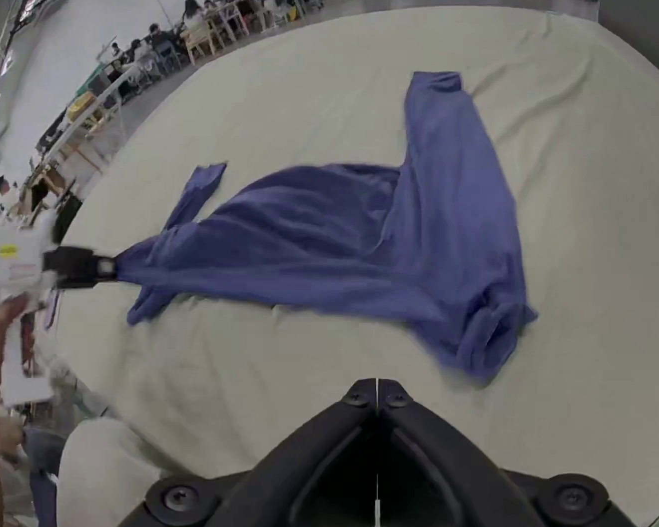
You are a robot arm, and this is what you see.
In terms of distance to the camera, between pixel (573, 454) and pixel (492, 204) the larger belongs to pixel (492, 204).
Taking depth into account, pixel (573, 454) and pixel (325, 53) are 98 cm apart.
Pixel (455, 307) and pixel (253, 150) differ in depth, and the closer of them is pixel (455, 307).
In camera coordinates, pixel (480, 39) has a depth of 50 cm.
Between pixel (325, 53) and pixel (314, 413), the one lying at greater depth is pixel (325, 53).
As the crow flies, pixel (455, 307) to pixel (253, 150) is 44 cm.
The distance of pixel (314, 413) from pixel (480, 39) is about 86 cm.
